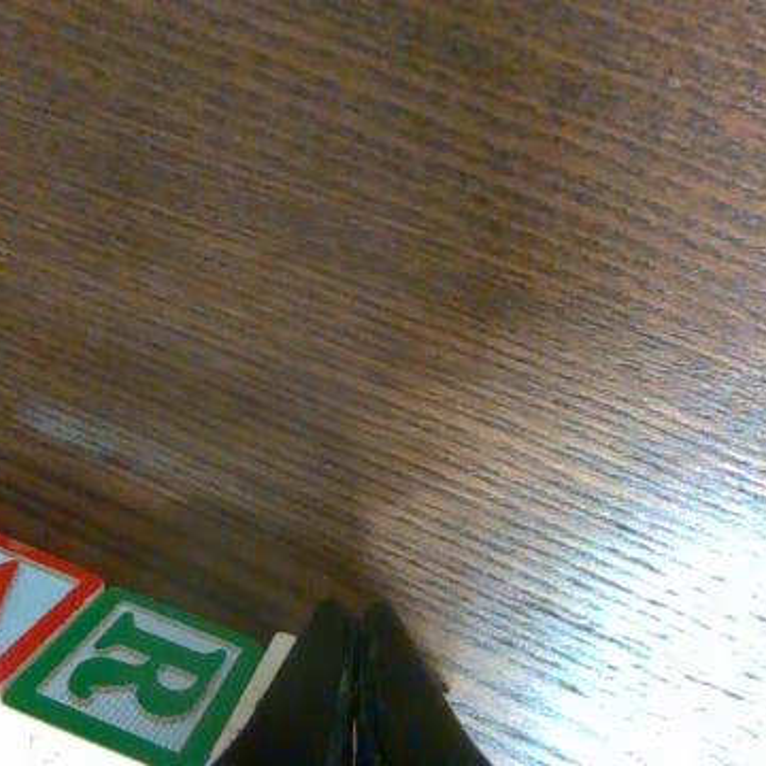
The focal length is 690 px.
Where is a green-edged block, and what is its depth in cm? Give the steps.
Position in the image: (137, 679)
Opposite edges: (53, 640), (228, 714)
Apparent size = sqrt((228 - 53)^2 + (714 - 640)^2) = 190 px
Real size: about 2.9 cm
Distance = focal length * real size / apparent size = 690 * 2.9 / 190 = 10.5 cm
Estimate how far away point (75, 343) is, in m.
0.110
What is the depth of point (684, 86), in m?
0.081
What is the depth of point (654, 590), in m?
0.099
